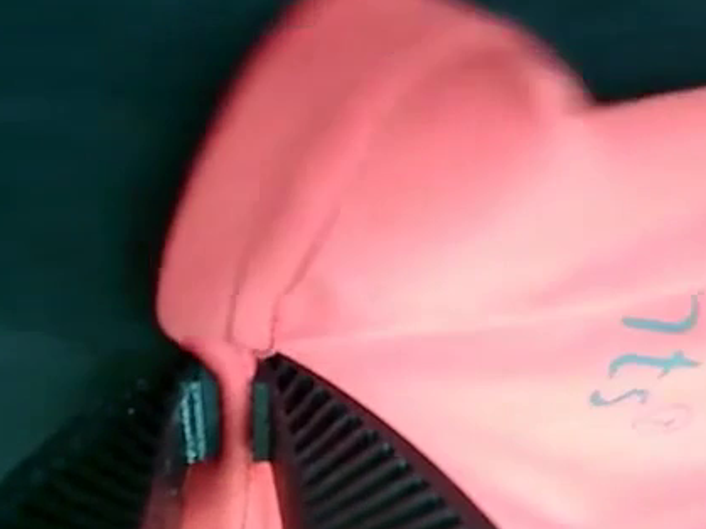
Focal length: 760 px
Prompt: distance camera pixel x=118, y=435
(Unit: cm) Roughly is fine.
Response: 10 centimetres

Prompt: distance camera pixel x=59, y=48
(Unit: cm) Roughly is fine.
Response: 11 centimetres

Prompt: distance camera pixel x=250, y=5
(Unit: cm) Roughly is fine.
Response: 11 centimetres

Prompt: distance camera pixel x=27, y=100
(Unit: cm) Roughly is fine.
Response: 12 centimetres

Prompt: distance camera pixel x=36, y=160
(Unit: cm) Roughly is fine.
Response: 12 centimetres

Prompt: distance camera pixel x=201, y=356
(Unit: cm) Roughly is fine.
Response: 13 centimetres

